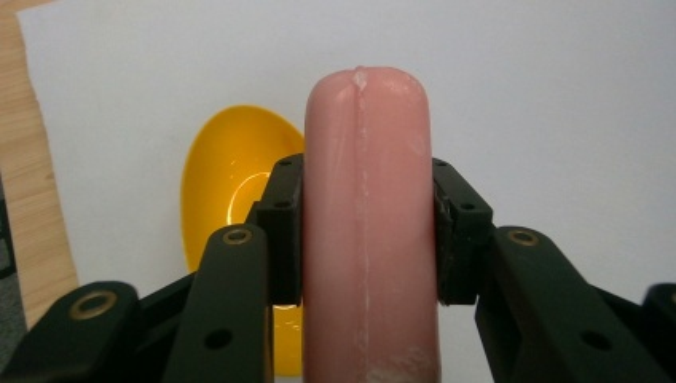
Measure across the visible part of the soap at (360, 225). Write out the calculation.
Real span: about 3.0 cm
Edges: (303, 225), (432, 225)
Span in pixels = 432 - 303 = 129 px
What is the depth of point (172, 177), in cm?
21.6
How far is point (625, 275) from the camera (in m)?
0.212
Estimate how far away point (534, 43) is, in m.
0.270
